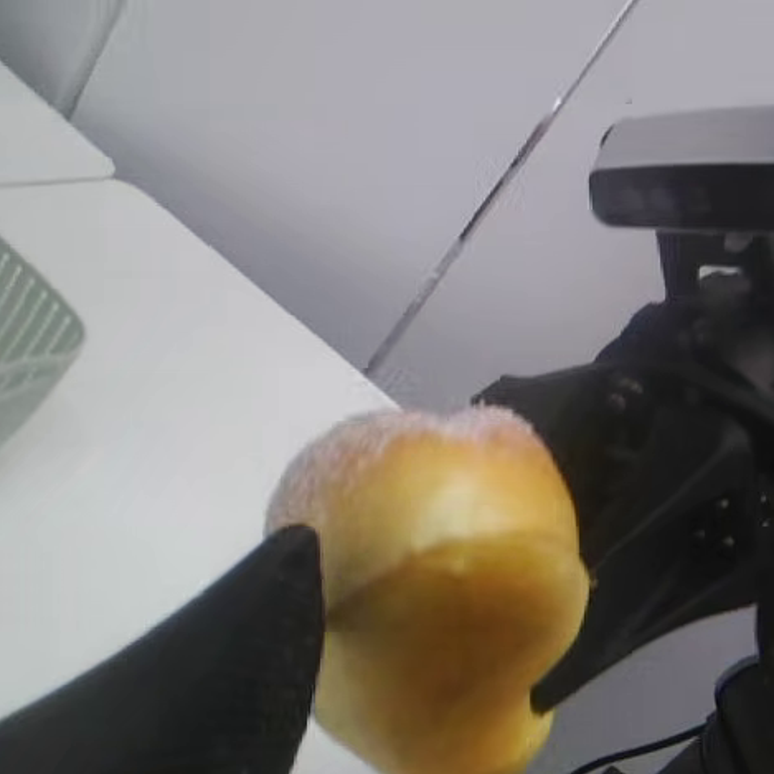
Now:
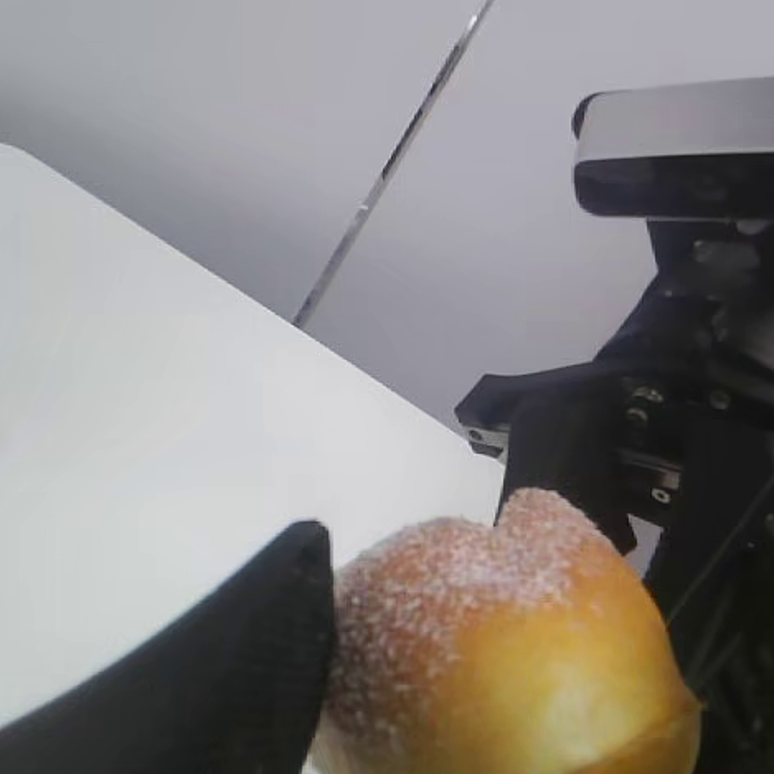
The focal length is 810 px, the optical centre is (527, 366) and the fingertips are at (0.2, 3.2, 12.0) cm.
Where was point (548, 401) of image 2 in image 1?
[542, 389]
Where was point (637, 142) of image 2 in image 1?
[642, 154]
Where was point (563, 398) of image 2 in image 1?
[555, 386]
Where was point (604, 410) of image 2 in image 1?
[591, 398]
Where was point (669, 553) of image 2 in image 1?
[617, 512]
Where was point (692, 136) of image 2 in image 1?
[683, 150]
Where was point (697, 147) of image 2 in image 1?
[685, 158]
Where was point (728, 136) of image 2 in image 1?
[711, 150]
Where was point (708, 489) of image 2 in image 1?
[659, 461]
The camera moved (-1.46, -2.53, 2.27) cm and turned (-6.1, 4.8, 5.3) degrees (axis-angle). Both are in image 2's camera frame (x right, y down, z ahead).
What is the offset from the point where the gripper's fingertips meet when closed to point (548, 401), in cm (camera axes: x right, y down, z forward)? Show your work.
In image 1: (542, 389)
Lens distortion: small
Corrected for the turn = (542, 389) rotated by (6.1, -4.8, -5.3) degrees = (472, 304)
Disparity in y = 304 - 401 = -97 px
Pixels from centre = 304 - 366 = -62 px
Depth = (focal length * move down - pixels from centre * move ahead) / disparity = (810 * (-2.53) - (-62) * 2.27) / (-97) = (-2049.3 - (-140.74)) / (-97) = -1908.56 / (-97) = 19.7 cm
Right of the camera = (x - centre x) * depth / focal length = (548 - 527) * 19.7 / 810 = 0.5 cm
Down from the camera = (y - centre y) * depth / focal length = (401 - 366) * 19.7 / 810 = 0.9 cm
From the fingertips = (right, down, depth) - fingertips = (0.5, 0.9, 19.7) - (0.2, 3.2, 12.0) = (0.3, -2.3, 7.7) cm
Between the fingers? no
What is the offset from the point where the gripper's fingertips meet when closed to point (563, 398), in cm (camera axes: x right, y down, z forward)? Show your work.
In image 1: (555, 386)
Lens distortion: small
Corrected for the turn = (555, 386) rotated by (6.1, -4.8, -5.3) degrees = (485, 300)
Disparity in y = 300 - 398 = -98 px
Pixels from centre = 300 - 366 = -66 px
Depth = (focal length * move down - pixels from centre * move ahead) / disparity = (810 * (-2.53) - (-66) * 2.27) / (-98) = (-2049.3 - (-149.82)) / (-98) = -1899.48 / (-98) = 19.4 cm
Right of the camera = (x - centre x) * depth / focal length = (563 - 527) * 19.4 / 810 = 0.9 cm
Down from the camera = (y - centre y) * depth / focal length = (398 - 366) * 19.4 / 810 = 0.8 cm
From the fingertips = (right, down, depth) - fingertips = (0.9, 0.8, 19.4) - (0.2, 3.2, 12.0) = (0.7, -2.4, 7.4) cm
Between the fingers? no
